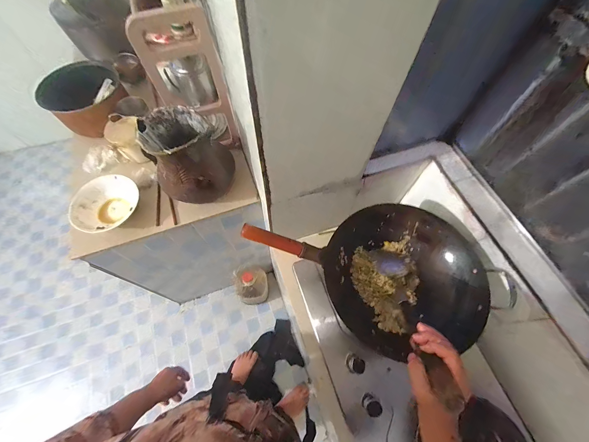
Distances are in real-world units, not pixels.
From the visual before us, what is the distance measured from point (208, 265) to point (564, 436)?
110.6 centimetres

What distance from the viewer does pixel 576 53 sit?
43.4 centimetres

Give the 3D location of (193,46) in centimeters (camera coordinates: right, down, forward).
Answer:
(-23.1, -39.8, 58.0)

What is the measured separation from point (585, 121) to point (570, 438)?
69.5cm

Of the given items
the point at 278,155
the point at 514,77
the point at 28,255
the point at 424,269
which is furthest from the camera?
the point at 28,255

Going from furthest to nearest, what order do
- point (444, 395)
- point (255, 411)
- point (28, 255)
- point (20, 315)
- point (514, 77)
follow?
point (28, 255)
point (20, 315)
point (514, 77)
point (255, 411)
point (444, 395)

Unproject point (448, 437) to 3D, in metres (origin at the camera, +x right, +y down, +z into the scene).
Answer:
(0.197, 0.276, 0.325)

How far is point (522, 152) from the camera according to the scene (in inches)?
22.63

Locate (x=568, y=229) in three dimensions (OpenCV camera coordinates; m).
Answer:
(0.585, 0.019, 0.543)

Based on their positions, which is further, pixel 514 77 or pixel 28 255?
pixel 28 255

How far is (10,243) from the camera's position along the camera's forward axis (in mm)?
1439

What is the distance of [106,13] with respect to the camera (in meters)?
0.850

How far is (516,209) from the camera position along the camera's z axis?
2.038 feet

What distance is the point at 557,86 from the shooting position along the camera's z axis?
47.6cm

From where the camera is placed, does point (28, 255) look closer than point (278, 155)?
No

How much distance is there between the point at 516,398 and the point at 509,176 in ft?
1.977

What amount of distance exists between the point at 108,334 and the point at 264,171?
1286mm

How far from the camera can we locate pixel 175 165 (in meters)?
0.571

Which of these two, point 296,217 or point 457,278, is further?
point 296,217

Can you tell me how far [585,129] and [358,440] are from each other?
0.802 metres

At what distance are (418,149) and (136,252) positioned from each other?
0.875m

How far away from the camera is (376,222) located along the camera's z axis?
0.704 metres

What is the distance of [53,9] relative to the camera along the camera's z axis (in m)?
0.838
